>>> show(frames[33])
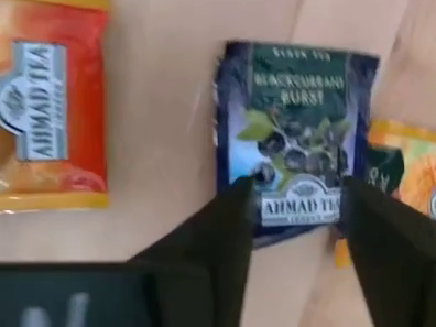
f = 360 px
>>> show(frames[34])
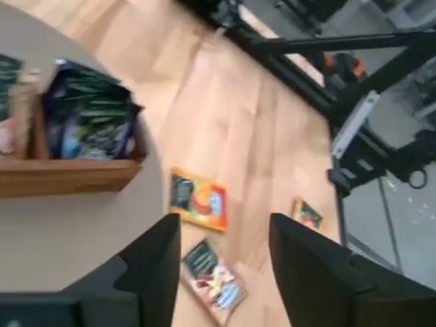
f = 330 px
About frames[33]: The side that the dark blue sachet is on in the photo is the right.
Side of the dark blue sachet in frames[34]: left.
